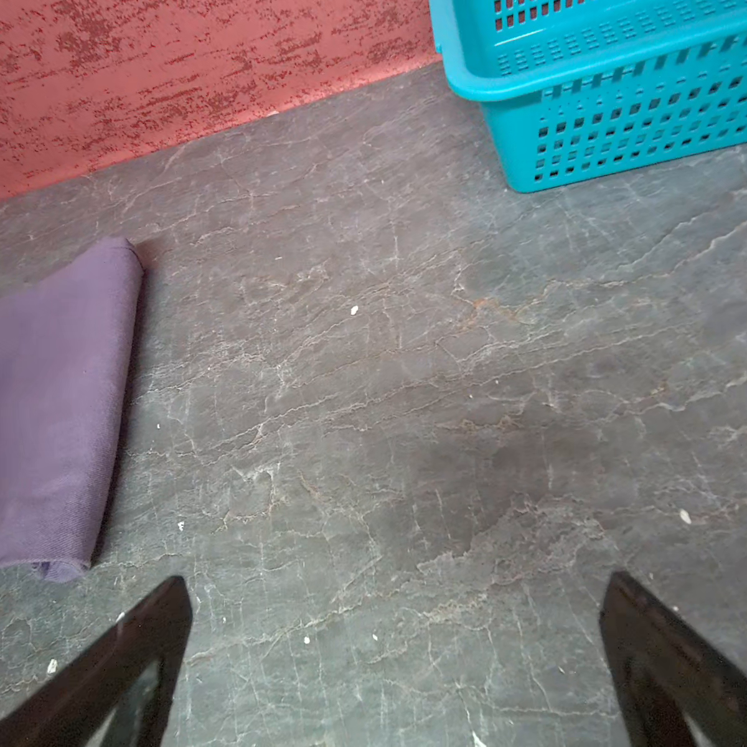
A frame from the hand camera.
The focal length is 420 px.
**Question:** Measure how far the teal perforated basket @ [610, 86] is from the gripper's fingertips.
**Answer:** 0.274 meters

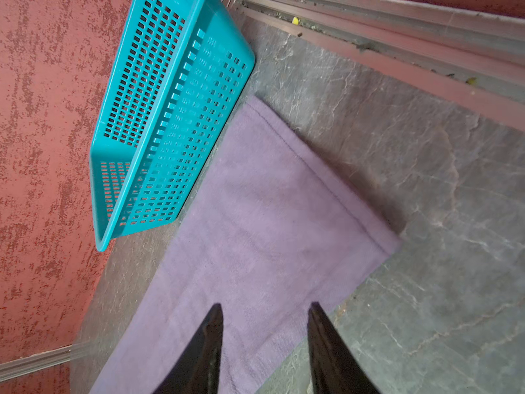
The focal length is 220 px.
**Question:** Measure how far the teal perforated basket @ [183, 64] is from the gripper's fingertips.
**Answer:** 0.227 meters

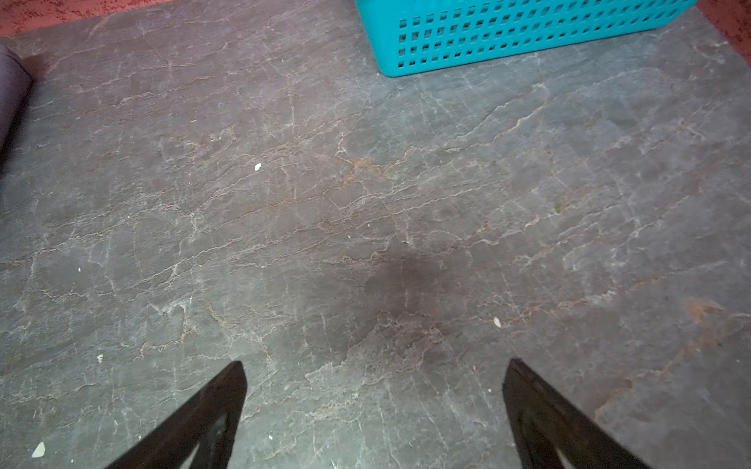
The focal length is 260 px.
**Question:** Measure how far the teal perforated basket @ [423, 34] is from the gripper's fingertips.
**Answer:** 0.241 meters

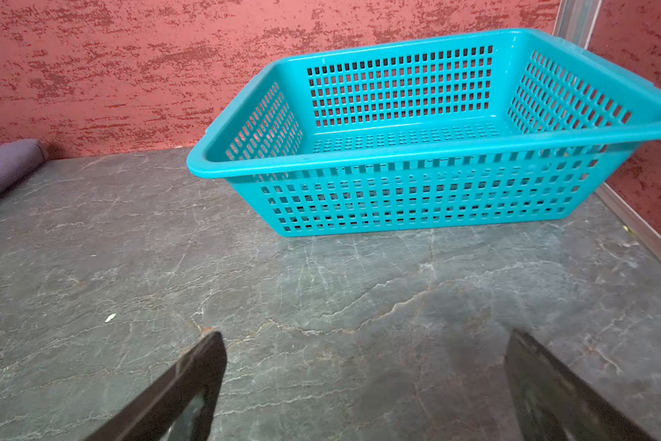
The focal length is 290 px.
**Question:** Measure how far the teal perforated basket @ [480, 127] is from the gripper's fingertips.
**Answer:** 0.368 meters

